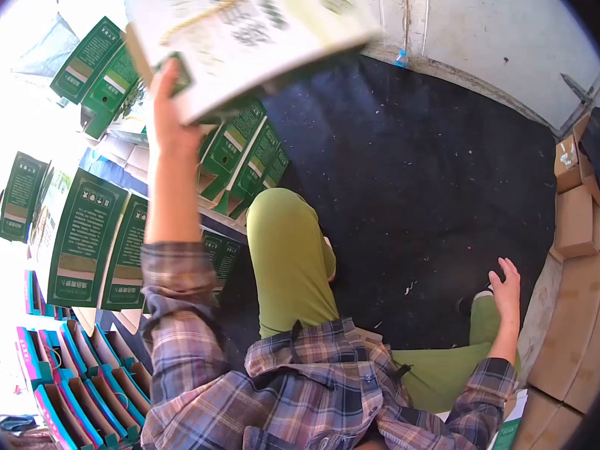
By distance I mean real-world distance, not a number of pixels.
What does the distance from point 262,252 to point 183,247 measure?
17.9cm

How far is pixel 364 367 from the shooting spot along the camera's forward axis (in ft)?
0.928

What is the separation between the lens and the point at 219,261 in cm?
73.0

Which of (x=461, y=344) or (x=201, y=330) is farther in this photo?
(x=461, y=344)

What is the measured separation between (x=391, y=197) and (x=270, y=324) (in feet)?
1.963

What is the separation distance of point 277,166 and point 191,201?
60.8 cm

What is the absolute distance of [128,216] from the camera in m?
0.369

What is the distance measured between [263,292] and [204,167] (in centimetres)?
33.0

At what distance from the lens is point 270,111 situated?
1.017 metres

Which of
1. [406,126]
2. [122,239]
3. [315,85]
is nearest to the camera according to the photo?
[122,239]

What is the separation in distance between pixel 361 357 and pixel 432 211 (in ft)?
1.974

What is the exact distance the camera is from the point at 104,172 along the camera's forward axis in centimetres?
135.8

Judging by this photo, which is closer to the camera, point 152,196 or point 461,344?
point 152,196

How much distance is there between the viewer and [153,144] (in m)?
0.206

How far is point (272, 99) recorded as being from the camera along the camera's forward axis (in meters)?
1.027

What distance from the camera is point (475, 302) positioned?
54.6 cm

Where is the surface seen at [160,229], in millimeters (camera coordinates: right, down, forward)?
(-166, 6, 239)

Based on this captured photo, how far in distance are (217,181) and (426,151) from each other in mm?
765

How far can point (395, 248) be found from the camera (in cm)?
73.8

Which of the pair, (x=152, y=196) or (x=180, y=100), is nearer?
(x=180, y=100)

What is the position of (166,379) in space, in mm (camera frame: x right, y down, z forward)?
(-121, 145, 151)

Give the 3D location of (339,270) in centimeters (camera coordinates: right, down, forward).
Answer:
(13.7, 15.4, 77.2)

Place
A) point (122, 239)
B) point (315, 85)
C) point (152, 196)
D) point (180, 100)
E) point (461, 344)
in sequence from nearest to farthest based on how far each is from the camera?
point (180, 100)
point (152, 196)
point (122, 239)
point (461, 344)
point (315, 85)
